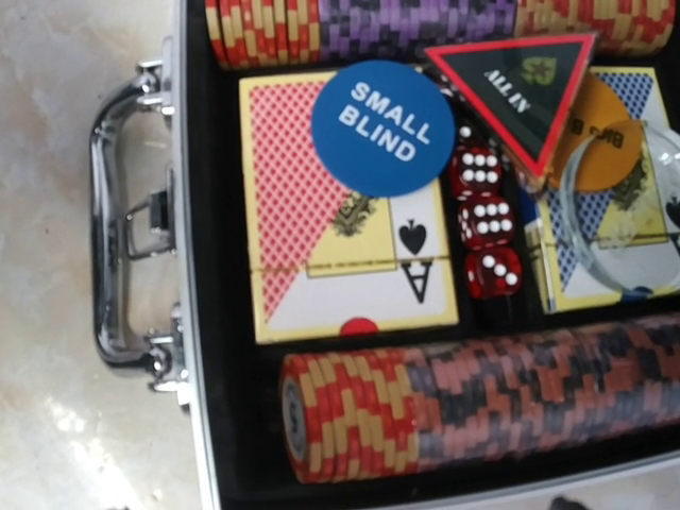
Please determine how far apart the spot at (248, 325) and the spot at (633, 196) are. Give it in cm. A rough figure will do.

Estimated: 14 centimeters.

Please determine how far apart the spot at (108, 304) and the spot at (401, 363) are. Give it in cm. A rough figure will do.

Estimated: 10 centimeters.

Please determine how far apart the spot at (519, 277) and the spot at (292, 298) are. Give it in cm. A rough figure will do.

Estimated: 8 centimeters.

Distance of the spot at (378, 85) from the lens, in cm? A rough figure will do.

I'd estimate 18 centimeters.

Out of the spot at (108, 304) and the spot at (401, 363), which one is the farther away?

The spot at (108, 304) is deeper.

